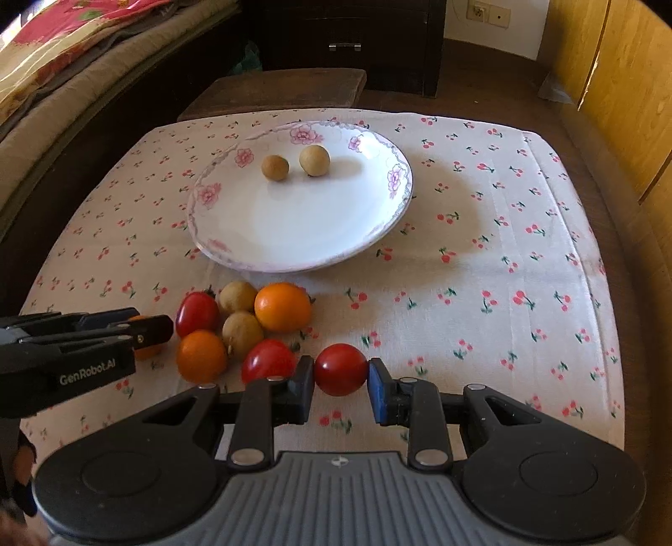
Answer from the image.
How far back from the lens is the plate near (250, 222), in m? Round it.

0.25 meters from the camera.

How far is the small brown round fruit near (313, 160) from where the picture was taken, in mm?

Depth: 260 millimeters.

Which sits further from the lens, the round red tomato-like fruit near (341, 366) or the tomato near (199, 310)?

I'd go with the tomato.

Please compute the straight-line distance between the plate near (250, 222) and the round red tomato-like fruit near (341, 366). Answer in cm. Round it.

My estimate is 17 centimeters.

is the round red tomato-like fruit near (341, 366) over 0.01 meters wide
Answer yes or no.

Yes.

